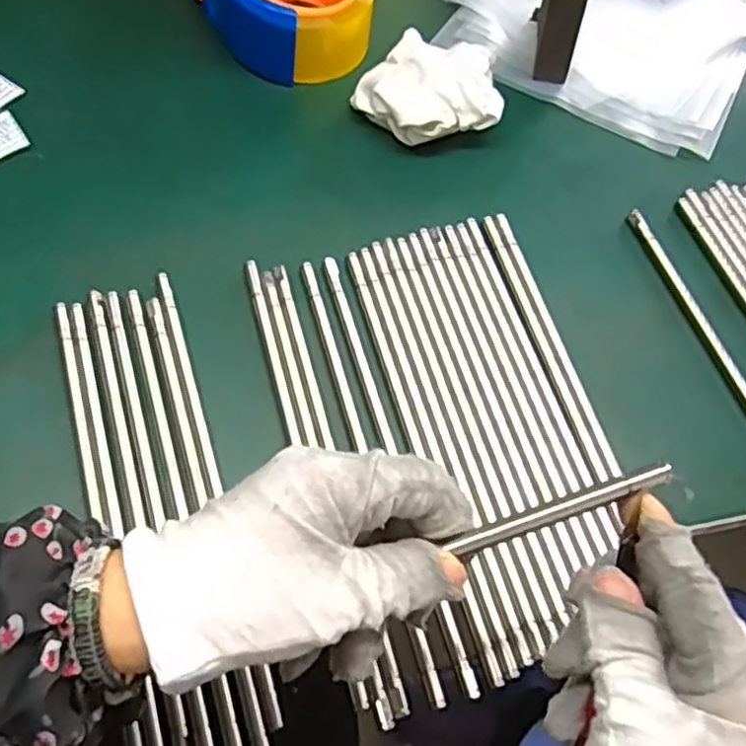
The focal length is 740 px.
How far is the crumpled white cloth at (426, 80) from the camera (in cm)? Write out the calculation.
Edge pixels: (349, 100), (504, 100)
Real size ≈ 10.7 cm
Apparent size = 504 - 349 = 155 px
Depth = focal length × real size / apparent size = 740 × 10.7 / 155 = 51.1 cm
